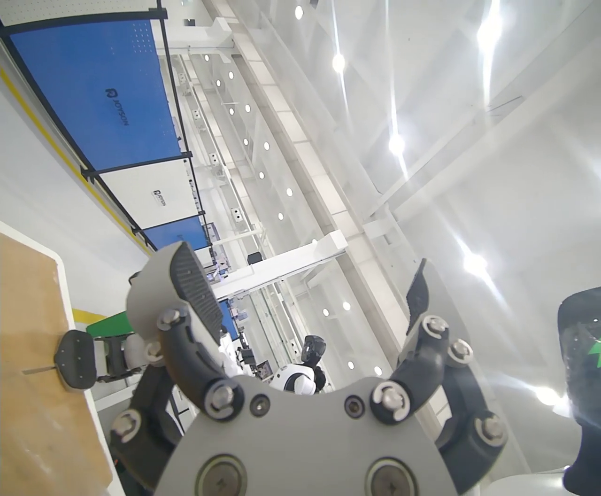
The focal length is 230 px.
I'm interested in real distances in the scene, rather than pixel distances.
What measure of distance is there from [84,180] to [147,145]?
2.522ft

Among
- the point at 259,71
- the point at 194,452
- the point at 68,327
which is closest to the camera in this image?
the point at 194,452

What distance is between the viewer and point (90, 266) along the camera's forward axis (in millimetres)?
1866

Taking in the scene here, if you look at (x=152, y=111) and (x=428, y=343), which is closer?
(x=428, y=343)

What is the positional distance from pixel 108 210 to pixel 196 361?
3611mm

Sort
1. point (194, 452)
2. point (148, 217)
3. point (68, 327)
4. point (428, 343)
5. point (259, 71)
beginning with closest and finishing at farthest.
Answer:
1. point (194, 452)
2. point (428, 343)
3. point (68, 327)
4. point (148, 217)
5. point (259, 71)

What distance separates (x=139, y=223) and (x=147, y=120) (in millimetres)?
1691

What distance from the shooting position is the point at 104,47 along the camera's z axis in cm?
145.7

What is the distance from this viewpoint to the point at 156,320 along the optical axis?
8.0cm

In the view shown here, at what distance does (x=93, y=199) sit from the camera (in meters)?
2.33

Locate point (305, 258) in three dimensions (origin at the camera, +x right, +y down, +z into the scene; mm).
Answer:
(-14, 222, 4940)

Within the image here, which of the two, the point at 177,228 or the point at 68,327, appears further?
the point at 177,228

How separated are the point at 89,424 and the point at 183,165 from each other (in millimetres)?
3024

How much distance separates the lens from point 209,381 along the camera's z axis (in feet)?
0.22

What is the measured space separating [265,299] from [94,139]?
5442 millimetres

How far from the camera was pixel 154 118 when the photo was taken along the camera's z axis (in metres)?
2.08

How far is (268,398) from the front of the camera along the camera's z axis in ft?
0.20

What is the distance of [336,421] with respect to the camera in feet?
0.19

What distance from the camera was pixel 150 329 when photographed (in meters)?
0.08

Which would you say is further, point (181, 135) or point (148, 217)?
point (148, 217)

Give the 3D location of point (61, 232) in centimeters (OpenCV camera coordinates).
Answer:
(-187.2, -11.9, 160.0)

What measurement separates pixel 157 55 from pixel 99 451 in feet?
8.13

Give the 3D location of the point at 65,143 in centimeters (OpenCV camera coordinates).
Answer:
(-222.0, -95.9, 189.6)
